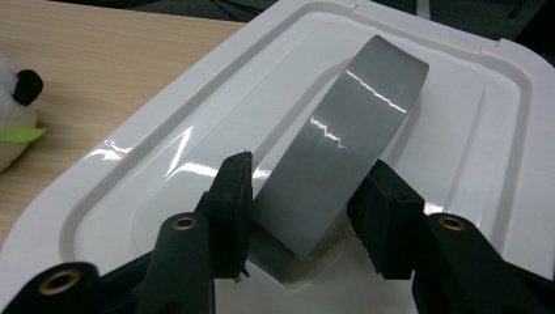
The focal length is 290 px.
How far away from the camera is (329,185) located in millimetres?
84

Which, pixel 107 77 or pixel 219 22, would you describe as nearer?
pixel 107 77

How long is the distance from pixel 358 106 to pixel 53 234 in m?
0.113

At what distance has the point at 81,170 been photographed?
0.114 m

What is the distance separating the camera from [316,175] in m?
0.085

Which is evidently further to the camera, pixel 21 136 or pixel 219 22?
pixel 219 22

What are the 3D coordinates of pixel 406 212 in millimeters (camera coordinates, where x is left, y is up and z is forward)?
(-32, -14, 70)

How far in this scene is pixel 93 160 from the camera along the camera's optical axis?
0.117 metres

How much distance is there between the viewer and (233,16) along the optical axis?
4.924ft

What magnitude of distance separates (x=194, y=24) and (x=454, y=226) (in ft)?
1.383

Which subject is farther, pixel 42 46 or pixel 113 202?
pixel 42 46

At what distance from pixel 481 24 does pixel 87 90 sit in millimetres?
1904

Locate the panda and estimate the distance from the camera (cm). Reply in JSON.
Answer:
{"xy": [17, 118], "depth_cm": 24.6}

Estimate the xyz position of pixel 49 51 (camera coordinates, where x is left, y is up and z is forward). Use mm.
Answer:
(291, 134, 361)

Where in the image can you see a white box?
(162, 177)

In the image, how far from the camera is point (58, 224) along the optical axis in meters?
0.101

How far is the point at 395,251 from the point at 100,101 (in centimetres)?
34.4

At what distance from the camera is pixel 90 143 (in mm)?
285

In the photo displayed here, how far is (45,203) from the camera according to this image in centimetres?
10.5
